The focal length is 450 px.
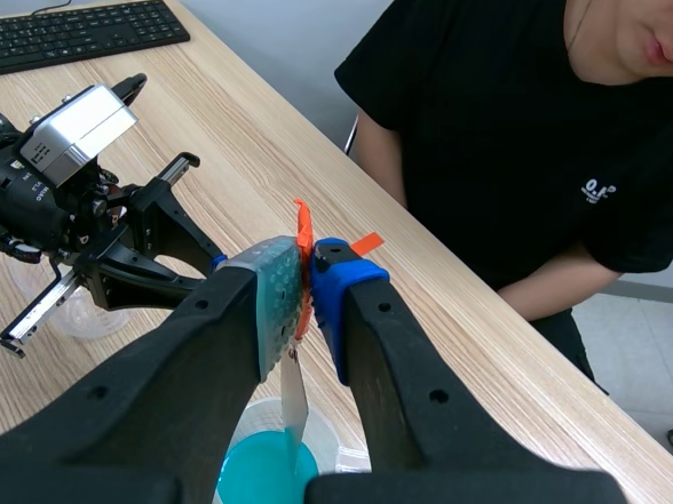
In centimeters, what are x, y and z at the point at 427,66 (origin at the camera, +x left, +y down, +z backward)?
(-11.7, -23.9, -56.8)

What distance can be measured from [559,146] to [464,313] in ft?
0.753

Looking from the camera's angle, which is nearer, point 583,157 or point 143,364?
point 143,364

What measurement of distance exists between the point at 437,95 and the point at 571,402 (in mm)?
398

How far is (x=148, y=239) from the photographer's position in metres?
0.285

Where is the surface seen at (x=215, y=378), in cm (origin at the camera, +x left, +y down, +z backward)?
(2.3, 2.4, -8.6)

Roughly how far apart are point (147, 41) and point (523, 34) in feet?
1.866

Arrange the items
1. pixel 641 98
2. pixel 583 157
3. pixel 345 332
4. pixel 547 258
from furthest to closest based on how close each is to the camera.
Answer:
1. pixel 547 258
2. pixel 583 157
3. pixel 641 98
4. pixel 345 332

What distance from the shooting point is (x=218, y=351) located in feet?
0.279

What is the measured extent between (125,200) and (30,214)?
50mm

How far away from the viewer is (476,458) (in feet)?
0.184

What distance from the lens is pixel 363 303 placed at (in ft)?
0.297

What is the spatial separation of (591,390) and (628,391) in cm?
103.7

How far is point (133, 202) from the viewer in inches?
10.61

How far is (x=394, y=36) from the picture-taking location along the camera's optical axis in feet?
1.901

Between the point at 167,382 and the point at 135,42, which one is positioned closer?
the point at 167,382

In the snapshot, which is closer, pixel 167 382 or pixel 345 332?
pixel 167 382

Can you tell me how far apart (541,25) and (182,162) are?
1.302 feet

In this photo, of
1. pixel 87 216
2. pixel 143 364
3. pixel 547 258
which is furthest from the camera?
pixel 547 258

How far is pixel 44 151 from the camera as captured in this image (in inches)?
8.40

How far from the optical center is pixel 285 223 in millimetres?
553

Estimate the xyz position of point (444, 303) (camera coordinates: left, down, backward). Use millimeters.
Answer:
(-126, 60, -521)

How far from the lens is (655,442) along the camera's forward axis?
1.507ft
